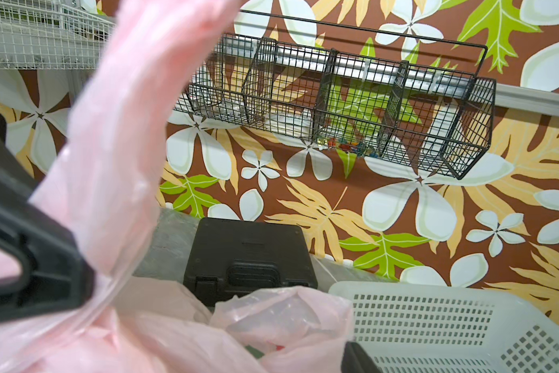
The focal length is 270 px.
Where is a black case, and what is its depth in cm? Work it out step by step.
Position in the image: (246, 257)
Edge pixels: (187, 265), (306, 245)
Apparent span = √((306 − 187)² + (265 − 245)²) = 121 px
Physical span ≈ 23.5 cm
Depth = focal length × physical span ÷ apparent span = 270 × 23.5 ÷ 121 = 52.4 cm
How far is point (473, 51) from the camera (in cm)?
44.1
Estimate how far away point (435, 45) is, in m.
0.45
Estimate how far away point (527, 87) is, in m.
0.44
